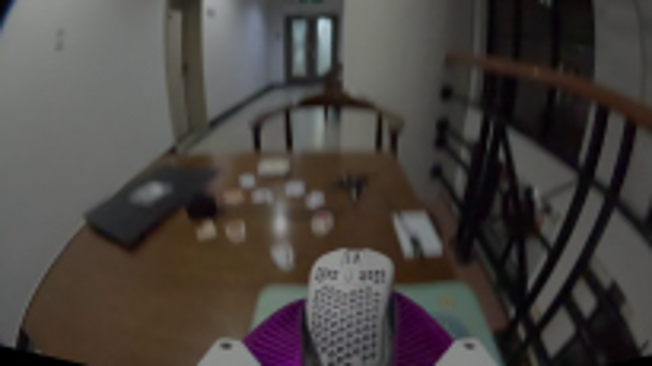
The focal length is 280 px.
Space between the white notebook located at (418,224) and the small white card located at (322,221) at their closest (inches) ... 4.0 in
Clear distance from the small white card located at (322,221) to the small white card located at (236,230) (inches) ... 4.4 in
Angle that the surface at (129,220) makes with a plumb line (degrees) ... 88 degrees
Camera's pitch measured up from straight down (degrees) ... 63 degrees
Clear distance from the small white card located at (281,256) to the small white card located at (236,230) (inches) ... 2.2 in
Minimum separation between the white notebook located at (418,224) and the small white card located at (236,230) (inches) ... 9.4 in
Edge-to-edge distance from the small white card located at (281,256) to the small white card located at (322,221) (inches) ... 2.0 in
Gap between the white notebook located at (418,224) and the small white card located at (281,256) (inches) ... 6.3 in
